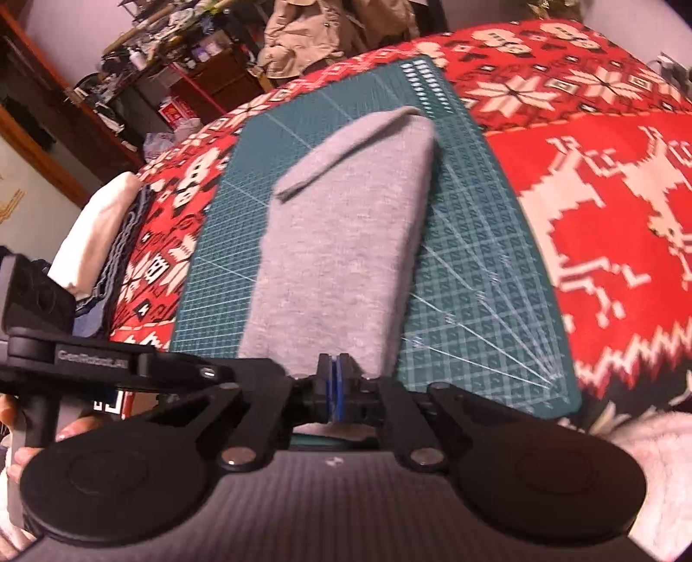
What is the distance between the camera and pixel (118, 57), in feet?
4.7 feet

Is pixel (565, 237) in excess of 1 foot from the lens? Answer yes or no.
no

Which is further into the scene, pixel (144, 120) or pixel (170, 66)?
pixel (144, 120)

